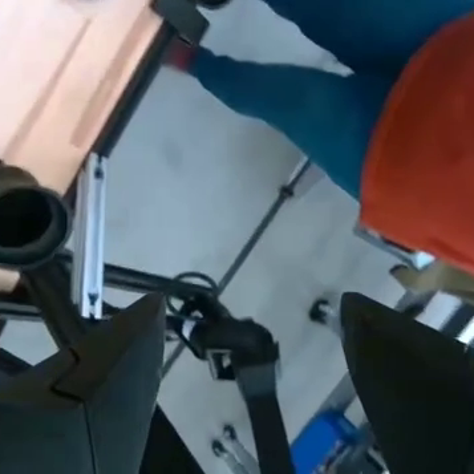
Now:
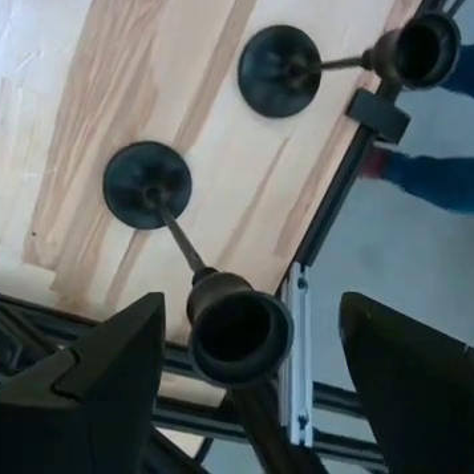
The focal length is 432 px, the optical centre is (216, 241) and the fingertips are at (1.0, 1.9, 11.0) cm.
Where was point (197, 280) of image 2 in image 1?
out of view
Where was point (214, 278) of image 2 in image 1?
out of view
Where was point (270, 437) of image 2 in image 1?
[62, 313]
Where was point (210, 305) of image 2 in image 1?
out of view
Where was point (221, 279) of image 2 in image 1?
[6, 172]
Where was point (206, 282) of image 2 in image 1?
out of view
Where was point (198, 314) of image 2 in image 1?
out of view
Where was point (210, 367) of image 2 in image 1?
out of view
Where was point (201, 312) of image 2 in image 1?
out of view
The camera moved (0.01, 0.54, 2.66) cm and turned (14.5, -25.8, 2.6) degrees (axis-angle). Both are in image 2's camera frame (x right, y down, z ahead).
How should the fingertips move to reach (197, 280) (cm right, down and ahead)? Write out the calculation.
In image 1: out of view, so can't triangulate
Depth by eye ≈ 15.8 cm
Right of the camera = (x − centre x) × depth ÷ focal length = (197 − 216) × 15.8 ÷ 432 = -0.7 cm
Down from the camera = (y − centre y) × depth ÷ focal length = (280 − 241) × 15.8 ÷ 432 = 1.4 cm
From the fingertips = (right, down, depth) − fingertips = (-0.7, 1.4, 15.8) − (1.0, 1.9, 11.0) = (-1.7, -0.5, 4.8) cm
Is that point where the fingertips would close? no
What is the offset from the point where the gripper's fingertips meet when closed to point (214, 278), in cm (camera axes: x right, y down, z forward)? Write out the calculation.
In image 1: out of view, so can't triangulate
Depth by eye ≈ 14.5 cm
Right of the camera = (x − centre x) × depth ÷ focal length = (214 − 216) × 14.5 ÷ 432 = -0.1 cm
Down from the camera = (y − centre y) × depth ÷ focal length = (278 − 241) × 14.5 ÷ 432 = 1.2 cm
From the fingertips = (right, down, depth) − fingertips = (-0.1, 1.2, 14.5) − (1.0, 1.9, 11.0) = (-1.1, -0.7, 3.5) cm
Is that point where the fingertips would close? no
